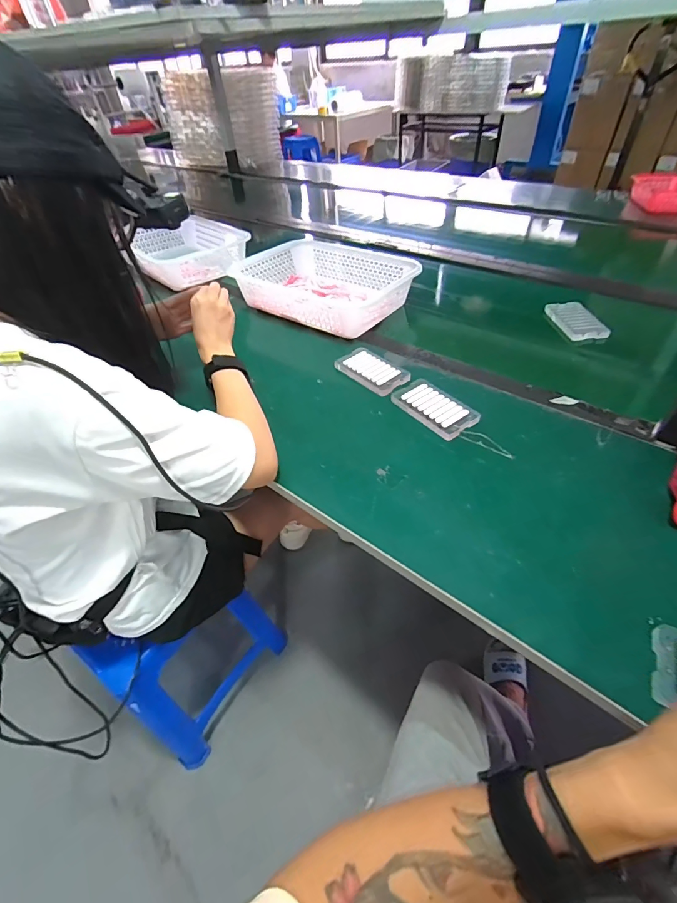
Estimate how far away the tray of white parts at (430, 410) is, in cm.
59.6
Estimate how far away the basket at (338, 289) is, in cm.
87.1
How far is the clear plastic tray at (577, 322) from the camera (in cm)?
78.9
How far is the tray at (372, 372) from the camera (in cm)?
67.7
